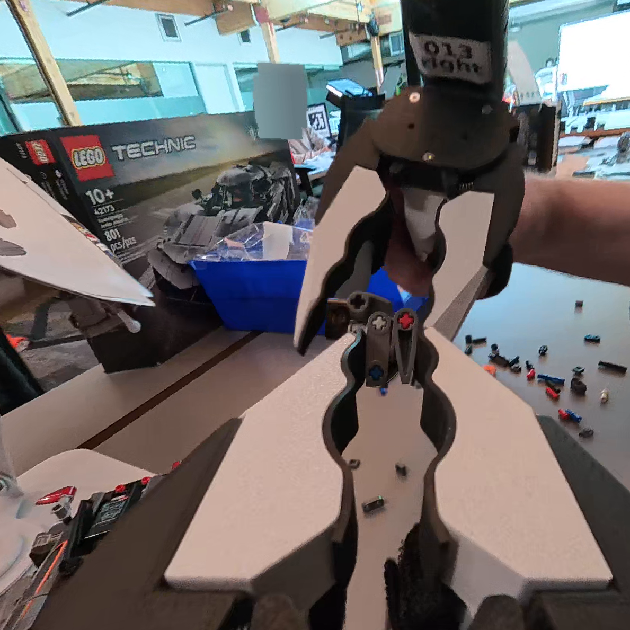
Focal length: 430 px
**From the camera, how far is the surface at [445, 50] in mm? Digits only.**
215

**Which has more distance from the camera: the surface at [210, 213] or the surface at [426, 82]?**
surface at [210, 213]

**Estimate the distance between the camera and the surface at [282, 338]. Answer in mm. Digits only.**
576

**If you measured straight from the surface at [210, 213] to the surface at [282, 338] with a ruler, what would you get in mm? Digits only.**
205

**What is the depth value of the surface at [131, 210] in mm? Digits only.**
554

